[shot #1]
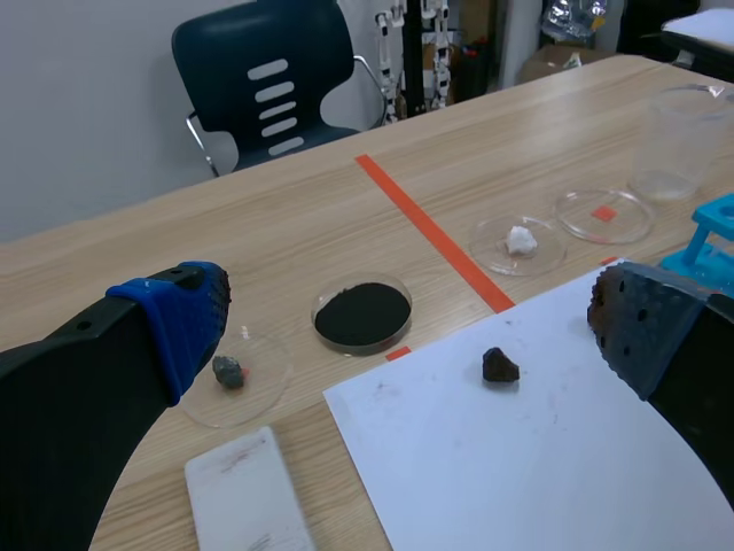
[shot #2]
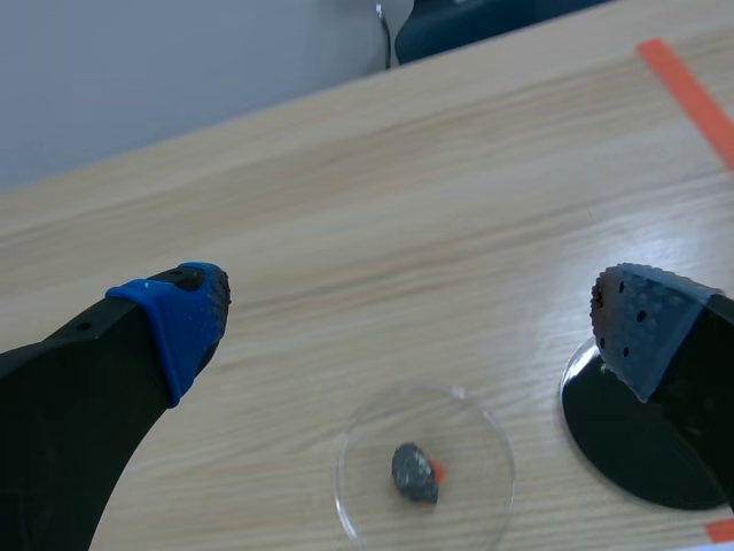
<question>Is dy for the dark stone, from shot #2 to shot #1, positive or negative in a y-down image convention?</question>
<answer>negative</answer>
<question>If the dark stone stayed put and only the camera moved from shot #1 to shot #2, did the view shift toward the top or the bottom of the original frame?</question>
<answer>the top</answer>
